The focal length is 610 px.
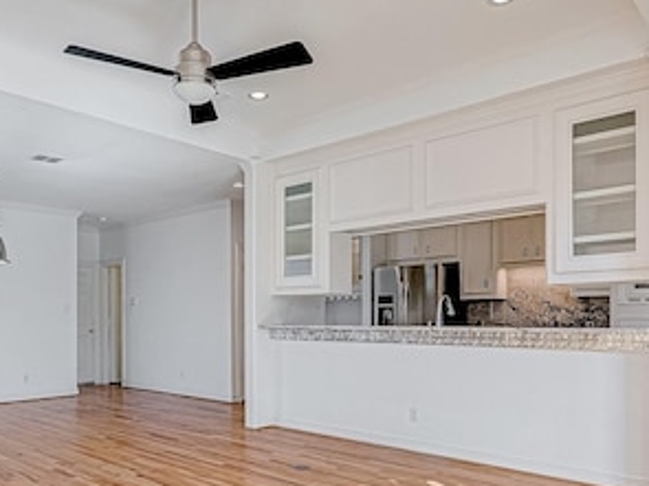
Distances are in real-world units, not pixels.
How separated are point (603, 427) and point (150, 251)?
6.83 meters

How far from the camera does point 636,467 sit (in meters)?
3.81

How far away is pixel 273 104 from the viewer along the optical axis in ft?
16.3

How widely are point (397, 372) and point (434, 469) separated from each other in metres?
0.95

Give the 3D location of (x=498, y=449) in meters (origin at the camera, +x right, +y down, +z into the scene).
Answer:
(1.24, 1.51, 4.36)

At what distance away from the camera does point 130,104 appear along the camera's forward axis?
4503mm

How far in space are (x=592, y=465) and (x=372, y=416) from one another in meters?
1.75

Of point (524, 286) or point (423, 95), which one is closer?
point (423, 95)

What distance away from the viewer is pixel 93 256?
9.82 metres

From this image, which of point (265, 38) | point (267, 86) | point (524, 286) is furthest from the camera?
point (524, 286)

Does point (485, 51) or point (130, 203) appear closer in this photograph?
point (485, 51)

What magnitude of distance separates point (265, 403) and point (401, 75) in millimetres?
3212

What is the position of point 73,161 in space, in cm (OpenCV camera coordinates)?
(-241, -76, 572)

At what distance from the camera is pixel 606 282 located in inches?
155

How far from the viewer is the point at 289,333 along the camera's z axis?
5813 mm

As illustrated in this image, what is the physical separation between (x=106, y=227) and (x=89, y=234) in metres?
0.33

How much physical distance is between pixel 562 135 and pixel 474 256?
316 centimetres

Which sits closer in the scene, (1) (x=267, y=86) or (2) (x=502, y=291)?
(1) (x=267, y=86)

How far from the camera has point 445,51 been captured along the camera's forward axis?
4113 mm

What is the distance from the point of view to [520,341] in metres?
4.37

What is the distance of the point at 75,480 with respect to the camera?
378 cm

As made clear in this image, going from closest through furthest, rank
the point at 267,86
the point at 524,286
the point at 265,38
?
the point at 265,38 < the point at 267,86 < the point at 524,286

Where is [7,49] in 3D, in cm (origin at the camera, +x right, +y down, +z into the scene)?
(-197, -118, 374)
